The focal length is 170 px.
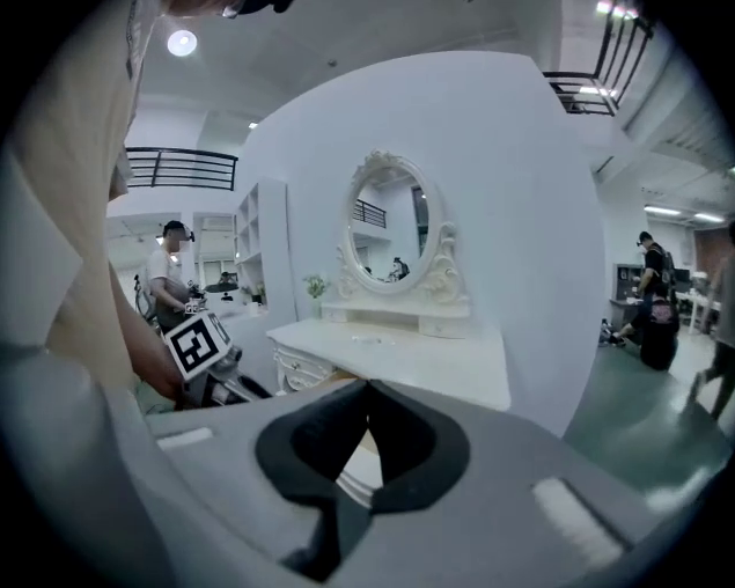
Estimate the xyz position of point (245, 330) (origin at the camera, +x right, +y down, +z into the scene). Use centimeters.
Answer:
(-96.3, 29.0, 121.4)

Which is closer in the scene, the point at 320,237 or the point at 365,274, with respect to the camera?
the point at 365,274

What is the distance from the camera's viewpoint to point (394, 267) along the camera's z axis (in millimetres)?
885

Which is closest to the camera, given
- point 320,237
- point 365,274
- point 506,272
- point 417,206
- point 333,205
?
point 506,272

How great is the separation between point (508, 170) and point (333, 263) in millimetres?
1062

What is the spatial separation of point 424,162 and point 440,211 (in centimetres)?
27.6

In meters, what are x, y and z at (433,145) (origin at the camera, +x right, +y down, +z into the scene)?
(0.312, -0.703, 0.650)

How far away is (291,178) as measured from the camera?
4.493ft

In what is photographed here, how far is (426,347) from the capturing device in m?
0.553

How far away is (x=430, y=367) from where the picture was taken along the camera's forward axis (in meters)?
0.433

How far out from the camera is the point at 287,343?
70.7 cm

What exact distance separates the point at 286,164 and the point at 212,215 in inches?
96.74

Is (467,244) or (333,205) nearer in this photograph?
(467,244)

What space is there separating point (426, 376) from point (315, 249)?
1.144 metres

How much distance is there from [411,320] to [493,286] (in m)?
0.377

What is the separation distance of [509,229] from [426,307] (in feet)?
1.518

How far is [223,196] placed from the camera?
255.5 cm

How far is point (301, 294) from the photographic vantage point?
1459 millimetres

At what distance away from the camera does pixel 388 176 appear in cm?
81.8

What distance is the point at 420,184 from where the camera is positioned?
2.270 ft

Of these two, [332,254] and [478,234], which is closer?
[478,234]

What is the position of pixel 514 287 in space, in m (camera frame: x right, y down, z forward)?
(0.574, -0.024, 0.566)

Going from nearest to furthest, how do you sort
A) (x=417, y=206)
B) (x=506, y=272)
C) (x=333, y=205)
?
(x=506, y=272)
(x=417, y=206)
(x=333, y=205)
